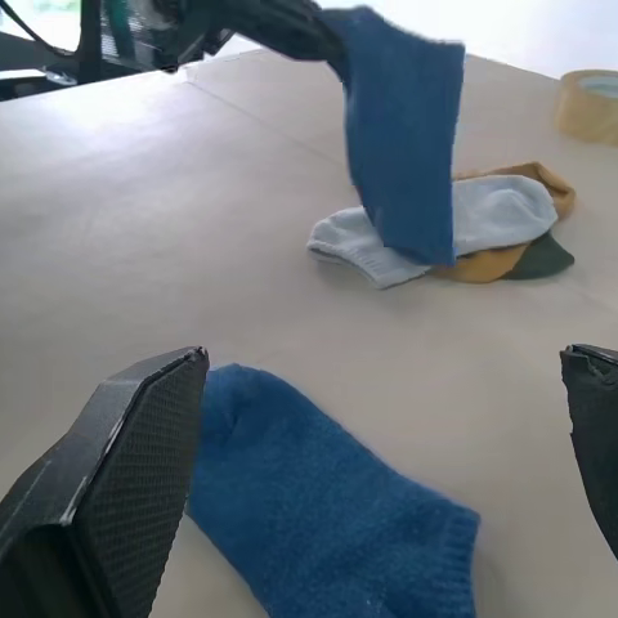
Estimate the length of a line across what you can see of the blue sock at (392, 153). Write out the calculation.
Physical size ≈ 13.4 cm
Endpoints: (392, 26), (392, 247)
Apparent size = 247 - 26 = 221 px
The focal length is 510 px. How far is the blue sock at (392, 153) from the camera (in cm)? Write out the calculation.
Depth = focal length × physical size / apparent size = 510 × 13.4 / 221 = 30.9 cm
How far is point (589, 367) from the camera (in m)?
0.092
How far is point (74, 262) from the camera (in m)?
0.366
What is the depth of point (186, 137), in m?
0.535
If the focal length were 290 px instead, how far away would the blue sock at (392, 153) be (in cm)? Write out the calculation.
Depth = focal length × physical size / apparent size = 290 × 13.4 / 221 = 17.6 cm
